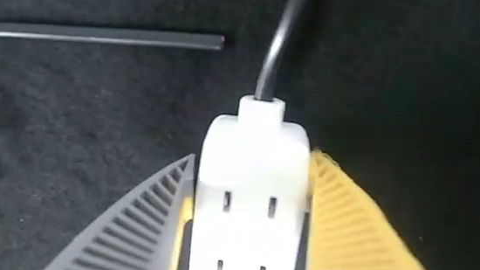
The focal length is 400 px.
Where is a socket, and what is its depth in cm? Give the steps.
Location: (250, 225)
Endpoints: (196, 188), (308, 204)
Size in the image = √((308 − 196)² + (204 − 188)²) = 113 px
Real size ≈ 3.0 cm
Distance = focal length × real size / size in the image = 400 × 3.0 / 113 = 10.6 cm
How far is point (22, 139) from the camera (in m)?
0.132
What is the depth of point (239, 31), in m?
0.115
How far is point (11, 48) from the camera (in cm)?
12.5
